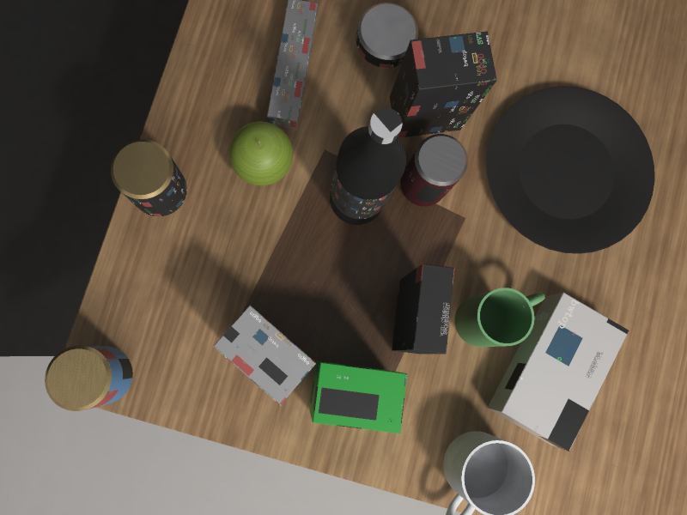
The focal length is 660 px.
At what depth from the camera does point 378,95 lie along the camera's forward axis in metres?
0.941

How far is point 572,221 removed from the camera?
3.046 ft

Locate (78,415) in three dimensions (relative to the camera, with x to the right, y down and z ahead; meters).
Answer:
(-0.638, 0.380, 1.593)

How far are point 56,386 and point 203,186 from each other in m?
0.318

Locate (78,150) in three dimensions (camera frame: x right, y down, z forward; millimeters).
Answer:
(-492, -199, 1228)

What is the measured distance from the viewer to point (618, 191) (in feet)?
3.077

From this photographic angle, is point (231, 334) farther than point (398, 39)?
No

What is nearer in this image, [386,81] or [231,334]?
[231,334]

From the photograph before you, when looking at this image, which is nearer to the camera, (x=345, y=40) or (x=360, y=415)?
(x=360, y=415)

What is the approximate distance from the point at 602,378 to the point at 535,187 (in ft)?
0.905

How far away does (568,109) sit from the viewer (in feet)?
3.106

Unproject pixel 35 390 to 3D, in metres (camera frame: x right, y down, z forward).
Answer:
(-0.742, 0.320, 1.594)

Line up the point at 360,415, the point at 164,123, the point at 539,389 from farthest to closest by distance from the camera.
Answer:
1. the point at 164,123
2. the point at 539,389
3. the point at 360,415

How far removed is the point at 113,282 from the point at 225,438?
252 mm

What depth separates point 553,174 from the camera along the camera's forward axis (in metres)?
0.938

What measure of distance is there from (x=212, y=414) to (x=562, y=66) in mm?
697

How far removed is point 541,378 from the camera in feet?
2.737

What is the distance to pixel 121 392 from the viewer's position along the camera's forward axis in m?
0.825

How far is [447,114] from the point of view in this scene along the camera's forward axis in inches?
34.04

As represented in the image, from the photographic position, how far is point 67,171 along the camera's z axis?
3.958ft

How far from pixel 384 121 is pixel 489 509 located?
1.607 ft

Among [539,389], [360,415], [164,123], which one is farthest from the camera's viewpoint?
[164,123]

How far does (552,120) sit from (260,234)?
1.465ft
